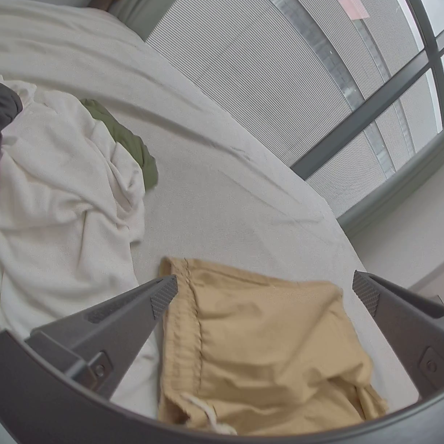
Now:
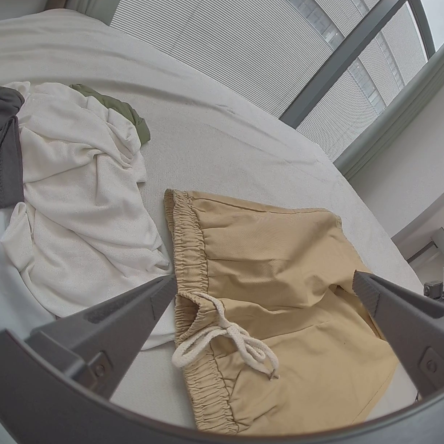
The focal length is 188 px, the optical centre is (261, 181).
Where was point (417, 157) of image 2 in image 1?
[420, 223]
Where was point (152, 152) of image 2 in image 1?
[156, 202]
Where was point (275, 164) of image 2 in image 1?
[283, 225]
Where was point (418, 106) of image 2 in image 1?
[426, 172]
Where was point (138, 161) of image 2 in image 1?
[138, 214]
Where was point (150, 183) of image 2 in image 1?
[146, 243]
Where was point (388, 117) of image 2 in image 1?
[396, 181]
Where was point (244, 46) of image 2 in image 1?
[269, 92]
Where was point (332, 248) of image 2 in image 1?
[332, 327]
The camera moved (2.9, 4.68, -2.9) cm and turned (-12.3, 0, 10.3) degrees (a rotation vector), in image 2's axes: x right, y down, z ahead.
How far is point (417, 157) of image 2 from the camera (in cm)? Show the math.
Same point in image 1: (420, 223)
Lens distortion: too large to triangulate
Depth by eye ≈ 156.7 cm
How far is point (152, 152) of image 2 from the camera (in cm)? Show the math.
Same point in image 1: (156, 202)
Lens distortion: too large to triangulate
Depth by eye ≈ 26.9 cm
